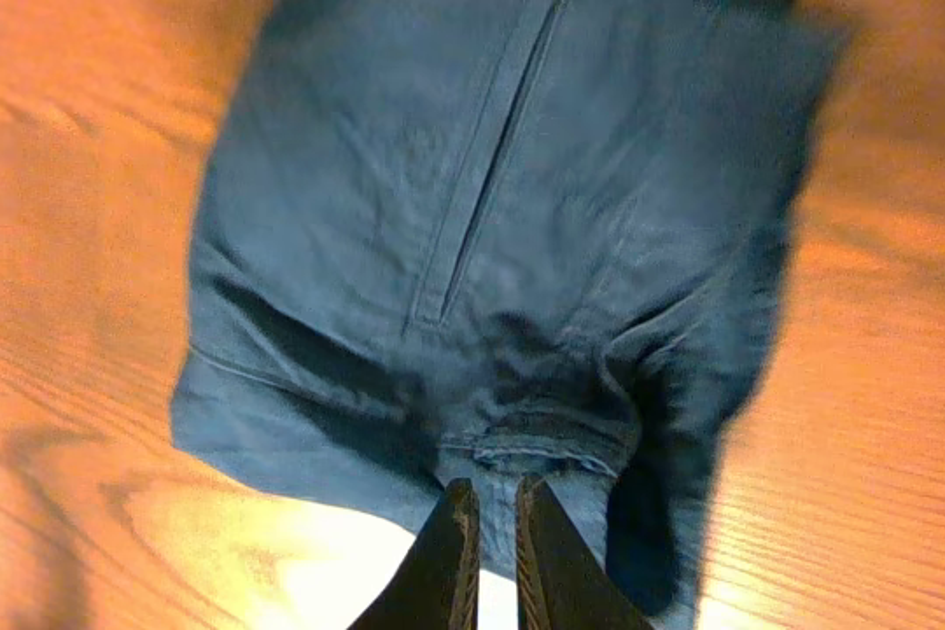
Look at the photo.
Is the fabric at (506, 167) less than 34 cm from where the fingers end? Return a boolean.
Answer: True
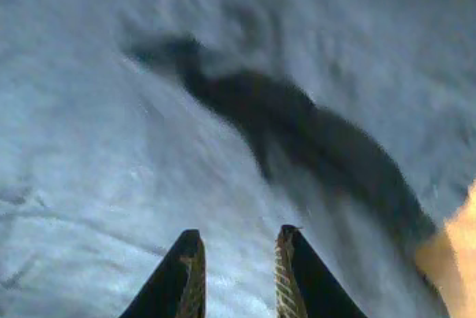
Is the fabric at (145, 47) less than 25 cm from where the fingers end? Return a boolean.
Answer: True
